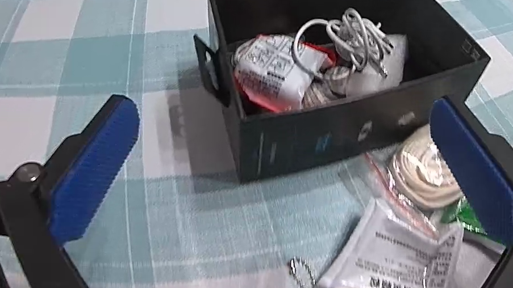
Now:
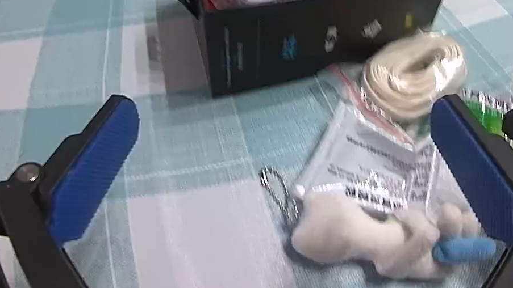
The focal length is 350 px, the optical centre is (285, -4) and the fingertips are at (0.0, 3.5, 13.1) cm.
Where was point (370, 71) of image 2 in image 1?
[400, 160]
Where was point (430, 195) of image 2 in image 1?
[448, 281]
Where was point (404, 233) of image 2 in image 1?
out of view
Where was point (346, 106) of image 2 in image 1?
[376, 200]
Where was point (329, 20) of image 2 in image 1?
[365, 116]
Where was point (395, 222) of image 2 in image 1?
out of view
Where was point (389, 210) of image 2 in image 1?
out of view
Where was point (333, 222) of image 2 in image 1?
out of view
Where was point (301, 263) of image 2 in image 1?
out of view
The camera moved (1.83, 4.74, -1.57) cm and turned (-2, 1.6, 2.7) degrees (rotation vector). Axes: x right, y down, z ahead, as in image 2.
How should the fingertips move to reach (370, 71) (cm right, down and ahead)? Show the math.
Same point in image 1: (400, 160)
Lens distortion: too large to triangulate
Depth by eye ≈ 22.7 cm
Right of the camera ≈ 5.7 cm
Down from the camera ≈ 5.1 cm
Offset = (right, down, depth) - fingertips = (5.7, 5.1, 22.7) - (0.0, 3.5, 13.1) = (5.7, 1.6, 9.6) cm
Would closing now pinch that exact spot? no
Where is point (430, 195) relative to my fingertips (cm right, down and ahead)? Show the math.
Same point in image 1: (448, 281)
Lens distortion: too large to triangulate
Depth by eye ≈ 15.9 cm
Right of the camera ≈ 8.1 cm
Down from the camera ≈ 11.1 cm
Offset = (right, down, depth) - fingertips = (8.1, 11.1, 15.9) - (0.0, 3.5, 13.1) = (8.1, 7.6, 2.8) cm
Would closing now pinch that exact spot? no
